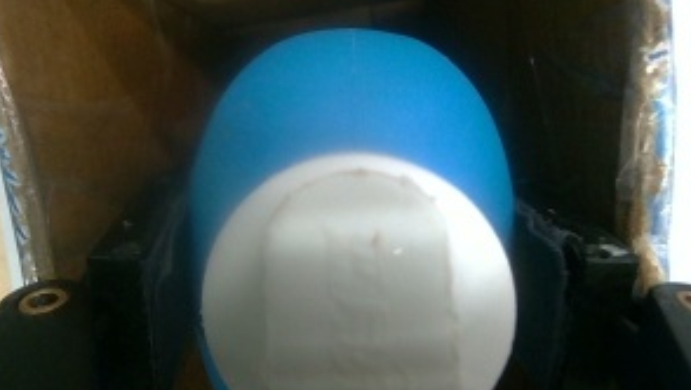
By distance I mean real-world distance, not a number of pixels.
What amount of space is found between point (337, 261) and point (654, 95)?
52 mm

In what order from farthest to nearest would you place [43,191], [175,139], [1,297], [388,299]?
1. [1,297]
2. [175,139]
3. [43,191]
4. [388,299]

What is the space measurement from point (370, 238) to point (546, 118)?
0.137 ft

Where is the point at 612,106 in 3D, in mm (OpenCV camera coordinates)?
(41, -14, 84)

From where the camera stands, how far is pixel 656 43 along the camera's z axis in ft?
0.25

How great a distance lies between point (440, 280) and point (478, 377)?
13 millimetres

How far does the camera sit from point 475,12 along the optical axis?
149mm

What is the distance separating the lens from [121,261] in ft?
0.23

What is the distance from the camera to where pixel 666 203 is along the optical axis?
0.08 m

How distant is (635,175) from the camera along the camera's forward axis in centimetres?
8.1

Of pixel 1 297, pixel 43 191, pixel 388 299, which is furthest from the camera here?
pixel 1 297

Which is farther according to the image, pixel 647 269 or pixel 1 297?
pixel 1 297

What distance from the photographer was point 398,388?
0.212 feet

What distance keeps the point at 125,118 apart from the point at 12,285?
20.7 cm

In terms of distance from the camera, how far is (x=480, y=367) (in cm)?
6.5

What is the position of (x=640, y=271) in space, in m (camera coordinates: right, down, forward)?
(0.039, 0.010, 0.074)

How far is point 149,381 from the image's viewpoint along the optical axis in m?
0.07

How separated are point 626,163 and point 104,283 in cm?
7.9

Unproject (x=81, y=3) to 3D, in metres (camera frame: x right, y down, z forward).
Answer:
(-0.057, -0.042, 0.103)

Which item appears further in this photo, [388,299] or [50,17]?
[50,17]

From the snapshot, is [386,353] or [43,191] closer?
[386,353]

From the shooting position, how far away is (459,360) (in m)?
0.06
